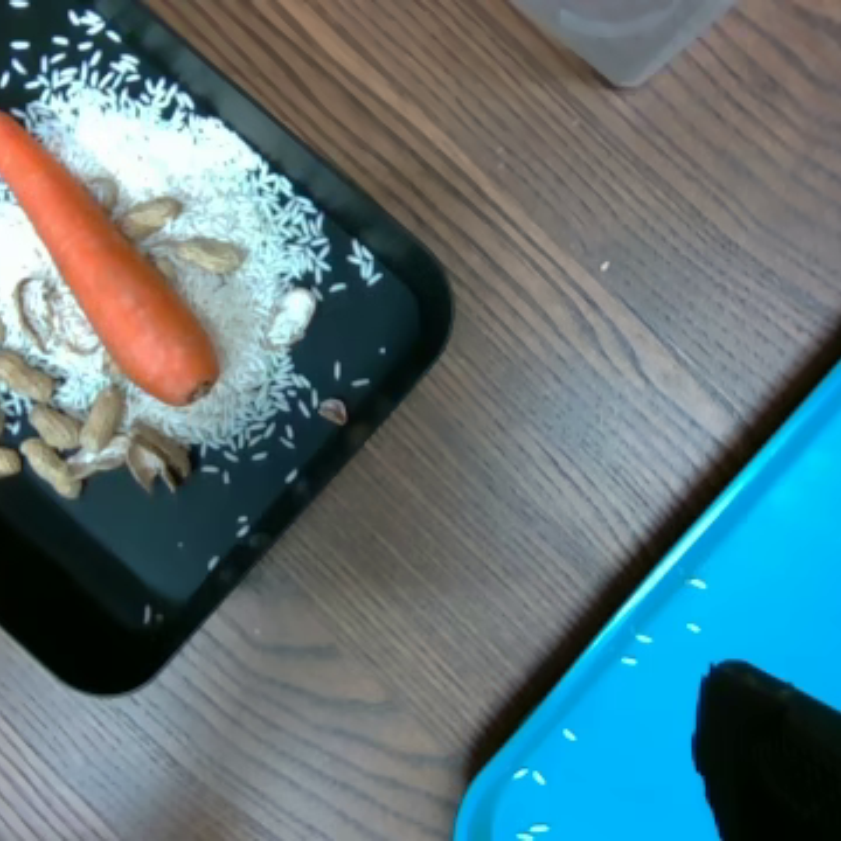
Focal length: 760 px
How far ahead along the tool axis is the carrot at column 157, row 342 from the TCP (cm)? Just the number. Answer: 15.3
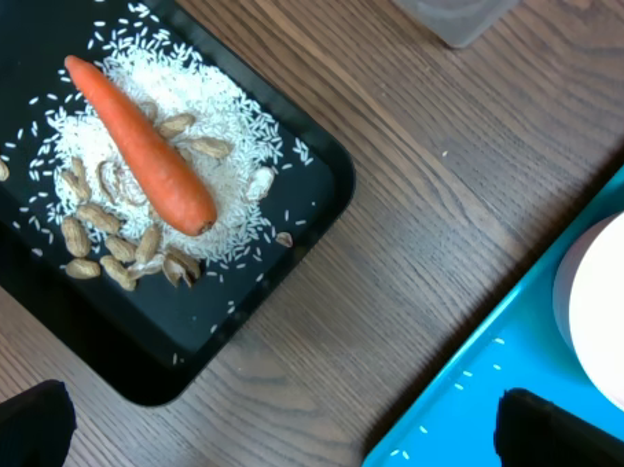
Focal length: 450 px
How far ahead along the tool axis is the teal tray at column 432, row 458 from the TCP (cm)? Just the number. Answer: 11.8
